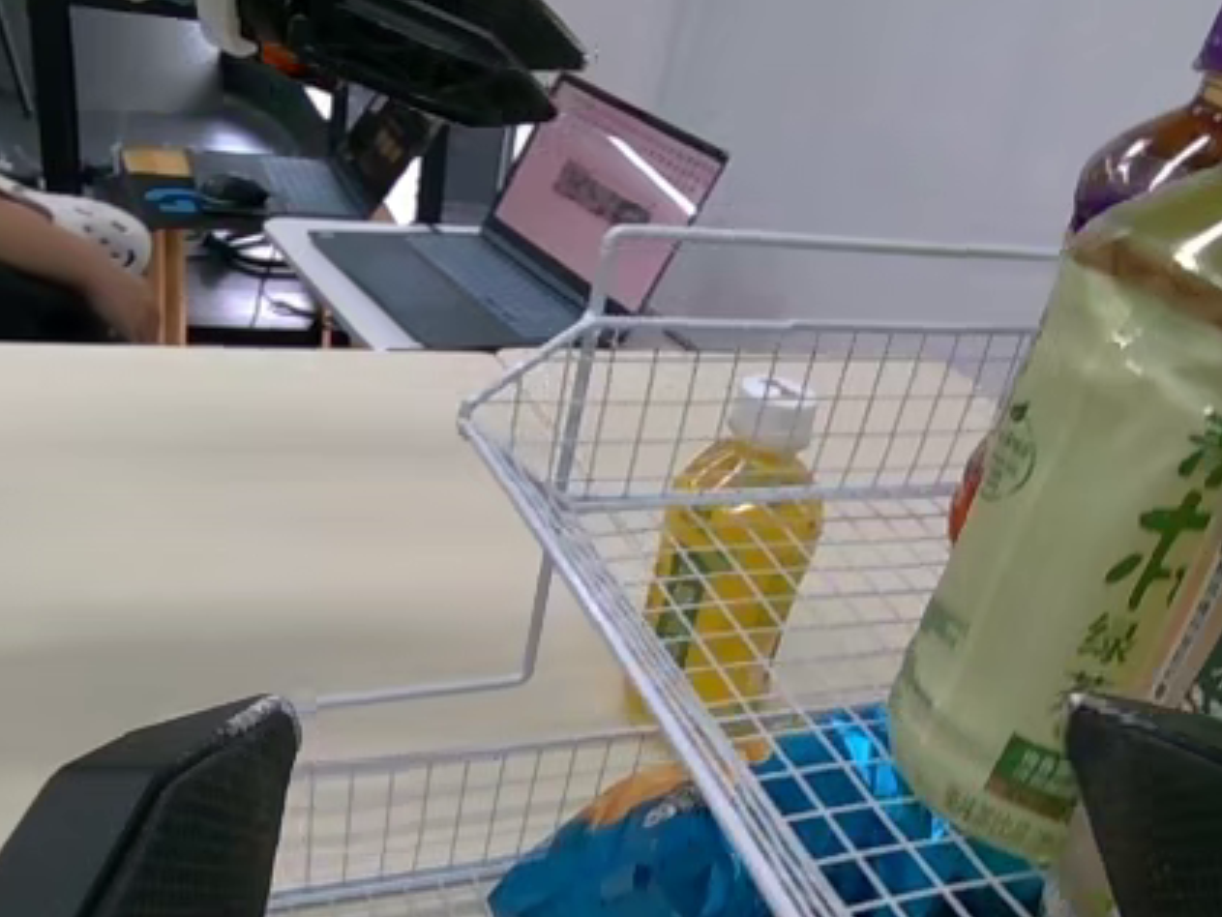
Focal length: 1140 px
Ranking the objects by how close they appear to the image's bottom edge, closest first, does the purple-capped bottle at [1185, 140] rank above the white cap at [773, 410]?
no

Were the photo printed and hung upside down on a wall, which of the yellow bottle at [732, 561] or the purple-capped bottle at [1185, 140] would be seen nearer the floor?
the purple-capped bottle

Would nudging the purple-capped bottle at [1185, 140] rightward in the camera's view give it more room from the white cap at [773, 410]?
yes

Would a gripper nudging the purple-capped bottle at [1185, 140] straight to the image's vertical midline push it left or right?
left

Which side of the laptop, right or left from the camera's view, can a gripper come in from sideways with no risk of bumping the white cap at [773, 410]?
left

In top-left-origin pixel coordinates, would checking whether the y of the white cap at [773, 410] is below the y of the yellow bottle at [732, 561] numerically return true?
yes

